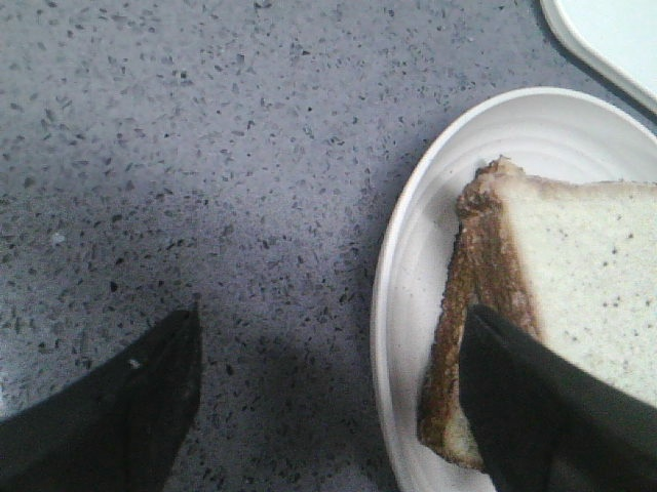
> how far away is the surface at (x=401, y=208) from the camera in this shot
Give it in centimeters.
15.5 cm.
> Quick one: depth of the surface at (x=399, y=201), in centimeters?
The camera is 15.6 cm from the surface at (x=399, y=201).
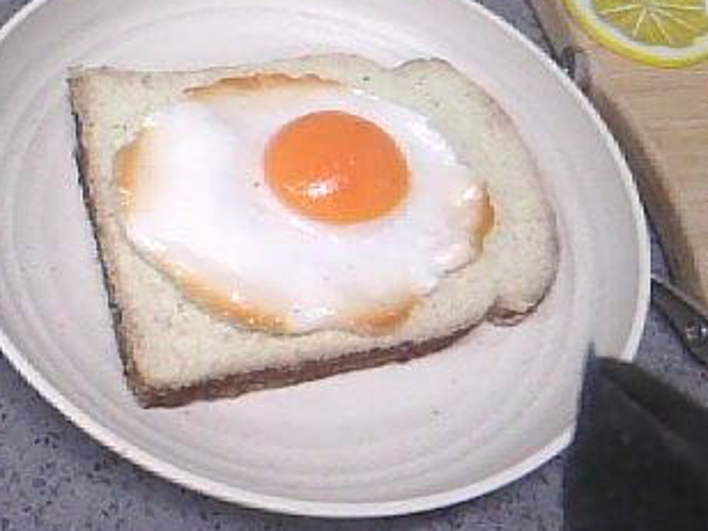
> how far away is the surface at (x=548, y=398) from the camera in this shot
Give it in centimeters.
30.9 cm.
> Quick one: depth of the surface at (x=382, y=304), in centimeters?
The camera is 30.1 cm from the surface at (x=382, y=304).
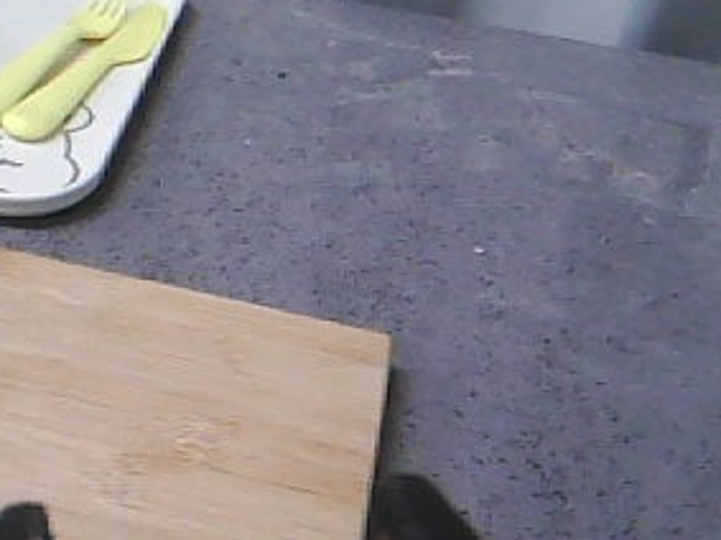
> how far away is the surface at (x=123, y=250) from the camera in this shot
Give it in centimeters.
47.1 cm.
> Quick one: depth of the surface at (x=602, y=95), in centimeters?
The camera is 67.2 cm from the surface at (x=602, y=95).
